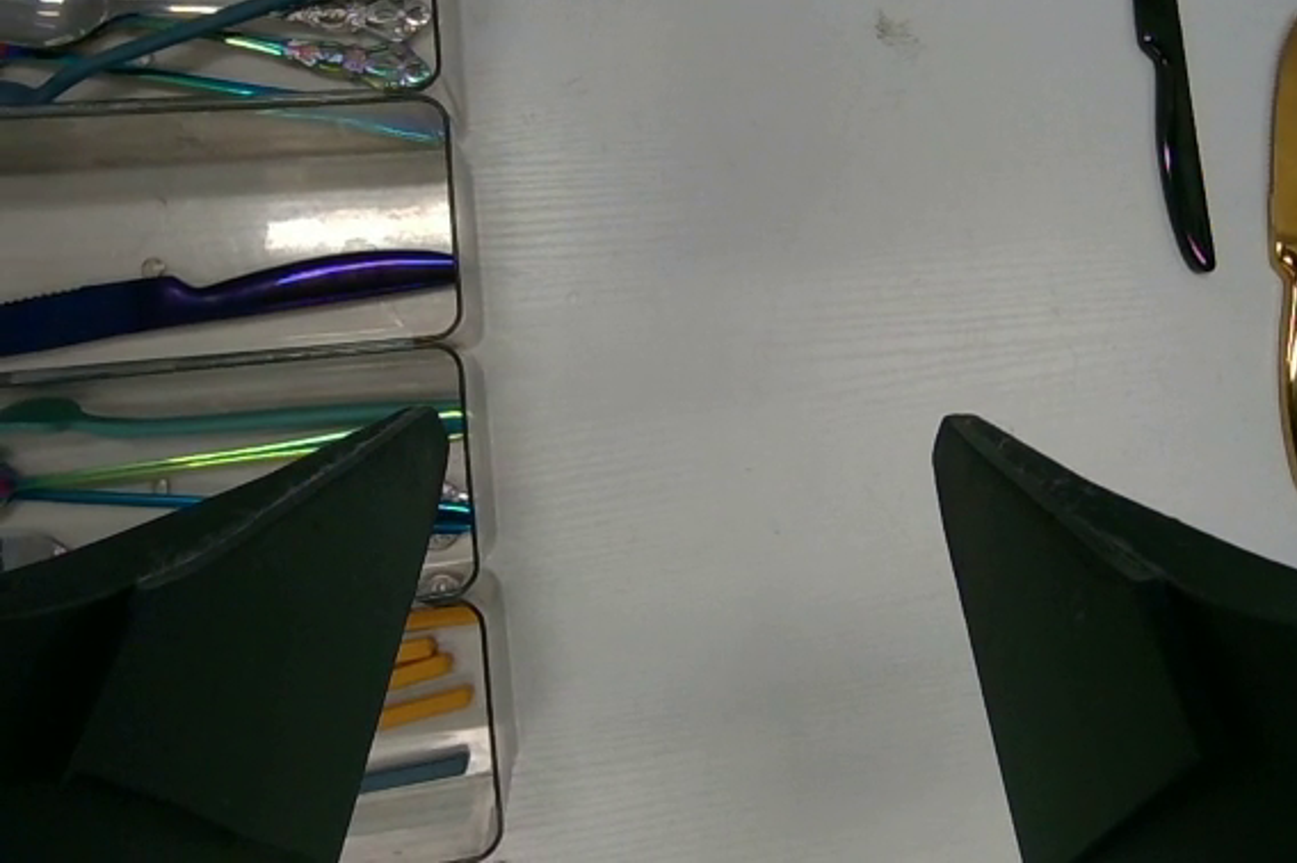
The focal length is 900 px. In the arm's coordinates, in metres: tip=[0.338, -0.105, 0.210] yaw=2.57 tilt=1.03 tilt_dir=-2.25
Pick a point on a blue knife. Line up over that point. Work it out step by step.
Blue knife: at (250, 288)
Going straight down, the gripper lands at: (617, 444)
Error right in the picture: about -0.132 m
Error up in the picture: about 0.053 m
Picture right, in the arm's axes = (cos(yaw), sin(yaw)) = (cos(2.57), sin(2.57)) = (-0.841, 0.541)
Picture up, in the arm's axes = (-sin(yaw), cos(yaw)) = (-0.541, -0.841)
Move = error right * picture right + error up * picture up = -0.132 * (-0.841, 0.541) + 0.053 * (-0.541, -0.841) = (0.082, -0.116) m
Target = tip + move = (0.338, -0.105) + (0.082, -0.116) = (0.420, -0.221) m
Length of the move = sqrt(0.082^2 + (-0.116)^2) = 0.142 m
Lined up before moving (within 0.02 m)? 0.142 >= 0.02, so no
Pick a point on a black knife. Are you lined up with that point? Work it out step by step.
Black knife: at (1170, 44)
Going straight down, the gripper lands at: (617, 444)
Error right in the picture: about 0.232 m
Error up in the picture: about 0.172 m
Picture right, in the arm's axes = (cos(yaw), sin(yaw)) = (cos(2.57), sin(2.57)) = (-0.841, 0.541)
Picture up, in the arm's axes = (-sin(yaw), cos(yaw)) = (-0.541, -0.841)
Move = error right * picture right + error up * picture up = 0.232 * (-0.841, 0.541) + 0.172 * (-0.541, -0.841) = (-0.288, -0.019) m
Target = tip + move = (0.338, -0.105) + (-0.288, -0.019) = (0.050, -0.124) m
Length of the move = sqrt((-0.288)^2 + (-0.019)^2) = 0.289 m
Lined up (within 0.02 m)? 0.289 >= 0.02, so no
